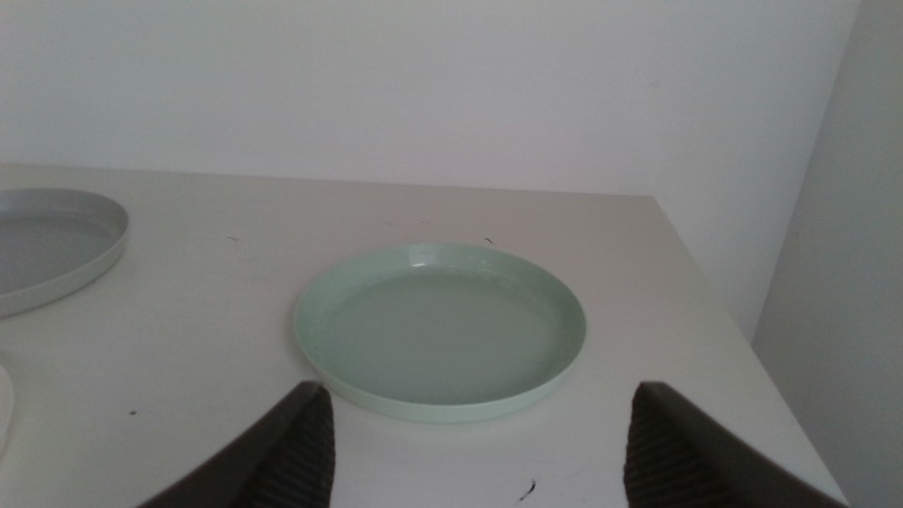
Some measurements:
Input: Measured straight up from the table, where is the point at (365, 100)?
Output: It's 3.3in up.
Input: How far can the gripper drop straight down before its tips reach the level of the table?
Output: I'd estimate 6.5in.
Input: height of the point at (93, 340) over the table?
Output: Its height is 0.0in.
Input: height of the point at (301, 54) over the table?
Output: It's 4.9in up.
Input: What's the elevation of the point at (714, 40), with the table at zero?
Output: It's 6.1in up.
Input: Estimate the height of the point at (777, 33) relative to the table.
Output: Its height is 6.5in.
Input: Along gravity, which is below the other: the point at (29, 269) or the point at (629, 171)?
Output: It's the point at (29, 269).
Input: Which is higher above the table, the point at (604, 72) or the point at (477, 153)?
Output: It's the point at (604, 72).
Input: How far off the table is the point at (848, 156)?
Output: Its height is 2.7in.
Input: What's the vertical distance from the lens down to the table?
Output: It's 9.7in up.
